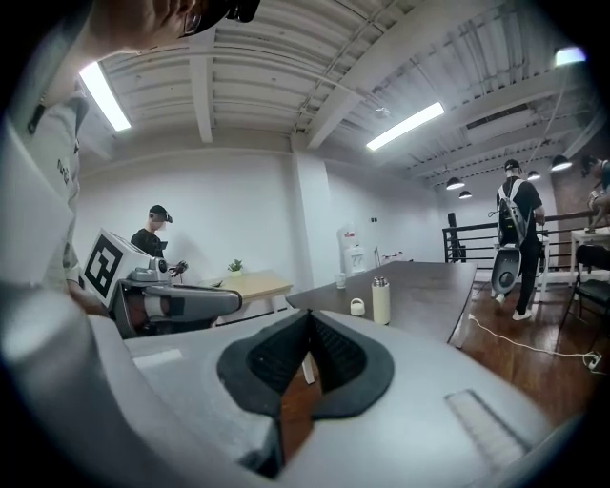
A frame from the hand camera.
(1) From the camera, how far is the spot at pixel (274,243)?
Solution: I'd say 1.91 m.
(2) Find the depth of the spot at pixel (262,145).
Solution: 1.80 m from the camera.
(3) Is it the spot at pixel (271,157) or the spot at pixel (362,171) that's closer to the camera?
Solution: The spot at pixel (271,157) is closest.
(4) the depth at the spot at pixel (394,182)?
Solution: Roughly 3.23 m from the viewpoint.
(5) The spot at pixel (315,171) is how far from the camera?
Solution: It's roughly 2.01 m from the lens.
